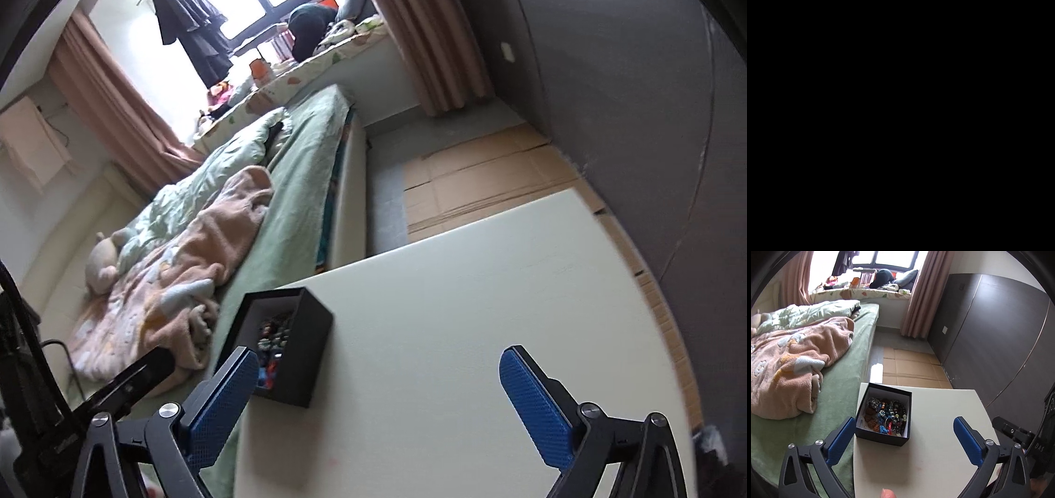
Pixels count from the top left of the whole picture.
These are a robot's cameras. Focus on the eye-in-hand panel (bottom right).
the cream table near <933, 441> depth value: 0.256 m
distance the dark wardrobe wall near <998, 336> to the bed near <840, 395>: 0.948 m
camera depth of the black open box near <882, 436>: 0.194 m
more distant: the bed near <840, 395> or the dark wardrobe wall near <998, 336>: the dark wardrobe wall
distance from the black open box near <882, 436> to the cream table near <933, 441>: 0.136 m
